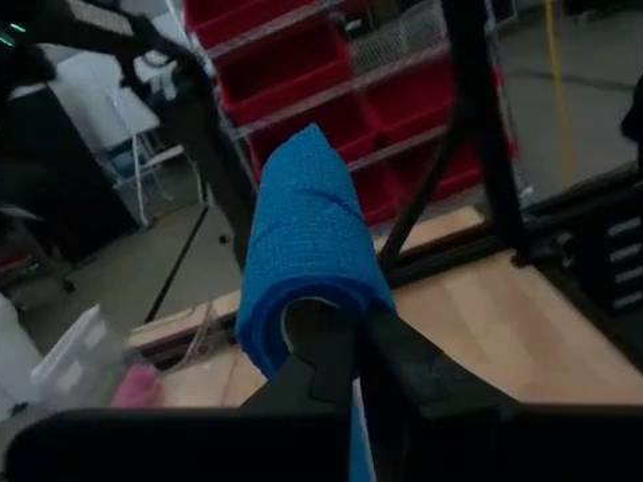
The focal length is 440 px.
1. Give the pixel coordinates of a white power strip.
no white power strip visible
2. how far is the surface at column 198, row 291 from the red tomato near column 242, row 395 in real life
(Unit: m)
no red tomato in this image
3. Who's farther from the camera here, the surface at column 6, row 40 or the surface at column 125, row 319?
the surface at column 125, row 319
4. Find the depth of the surface at column 592, row 366. (Unit: m)
0.4 m
